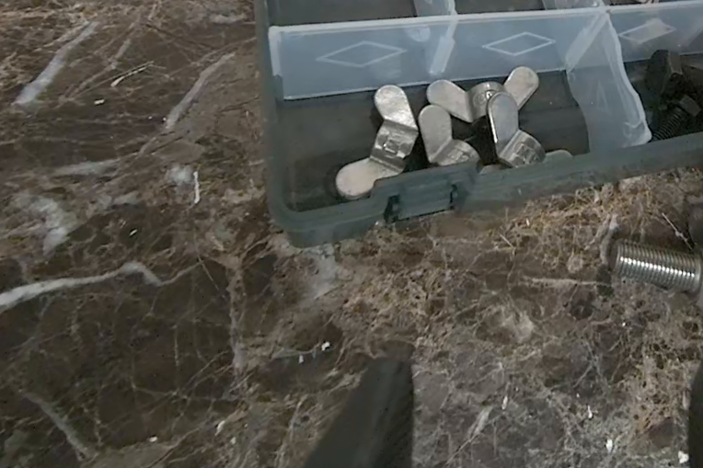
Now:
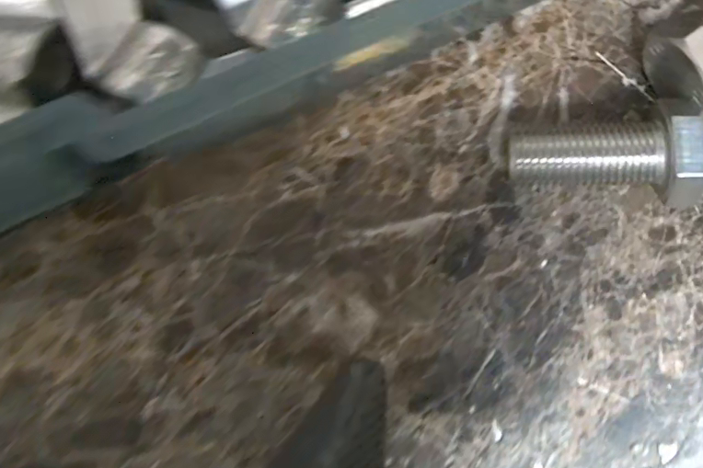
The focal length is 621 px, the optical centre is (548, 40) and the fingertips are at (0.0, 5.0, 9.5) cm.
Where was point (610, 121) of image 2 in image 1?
[669, 249]
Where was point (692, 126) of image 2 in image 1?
out of view
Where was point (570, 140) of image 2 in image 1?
[648, 253]
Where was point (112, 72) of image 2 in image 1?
[441, 161]
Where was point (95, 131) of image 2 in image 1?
[465, 181]
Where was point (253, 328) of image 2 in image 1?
[472, 314]
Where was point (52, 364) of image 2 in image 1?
[377, 304]
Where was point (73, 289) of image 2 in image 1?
[391, 267]
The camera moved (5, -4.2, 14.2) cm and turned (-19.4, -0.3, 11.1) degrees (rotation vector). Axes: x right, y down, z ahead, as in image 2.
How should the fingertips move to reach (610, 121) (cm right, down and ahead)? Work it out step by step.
Match in image 1: (669, 249)
Lens distortion: small, but non-square pixels can throw off triangulation
Depth ≈ 17.6 cm
Right of the camera = (x − centre x) × depth ÷ focal length = (610 − 548) × 17.6 ÷ 621 = 1.8 cm
Down from the camera = (y − centre y) × depth ÷ focal length = (121 − 40) × 17.6 ÷ 621 = 2.3 cm
Offset = (right, down, depth) − fingertips = (1.8, 2.3, 17.6) − (0.0, 5.0, 9.5) = (1.8, -2.7, 8.1) cm
Between the fingers? no
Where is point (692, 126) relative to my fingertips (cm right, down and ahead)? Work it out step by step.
Match in image 1: out of view, so can't triangulate
Depth ≈ 15.5 cm
Right of the camera = (x − centre x) × depth ÷ focal length = (692 − 548) × 15.5 ÷ 621 = 3.6 cm
Down from the camera = (y − centre y) × depth ÷ focal length = (126 − 40) × 15.5 ÷ 621 = 2.1 cm
Offset = (right, down, depth) − fingertips = (3.6, 2.1, 15.5) − (0.0, 5.0, 9.5) = (3.6, -2.9, 6.0) cm
Between the fingers? no
